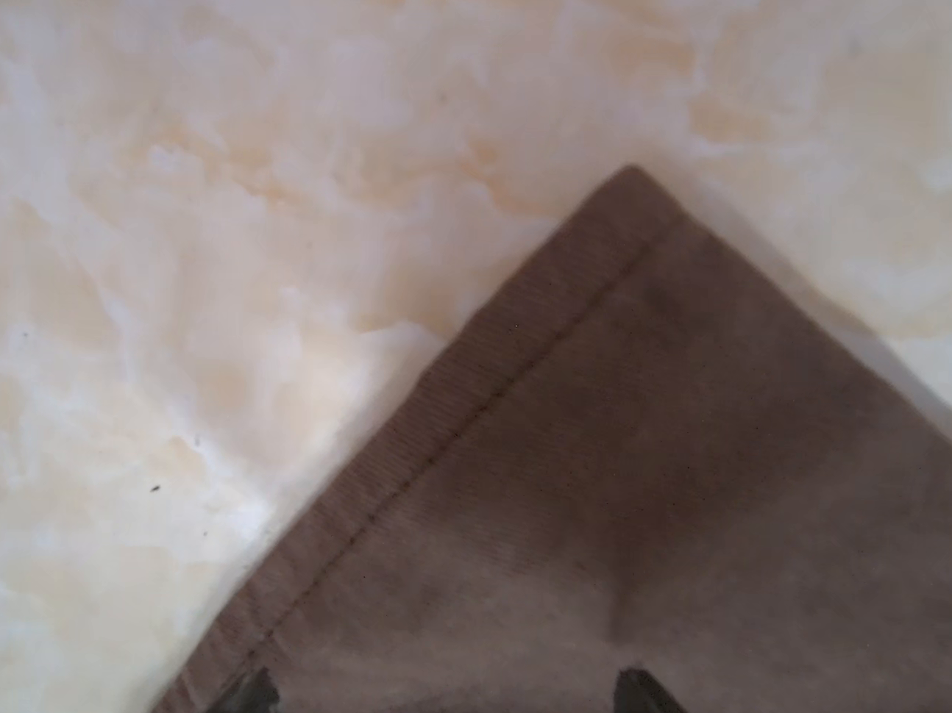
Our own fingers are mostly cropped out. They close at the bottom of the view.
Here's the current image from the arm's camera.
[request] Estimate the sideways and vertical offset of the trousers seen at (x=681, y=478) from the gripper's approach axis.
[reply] right by 0.049m and up by 0.033m
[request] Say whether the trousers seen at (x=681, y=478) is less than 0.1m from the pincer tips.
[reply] yes
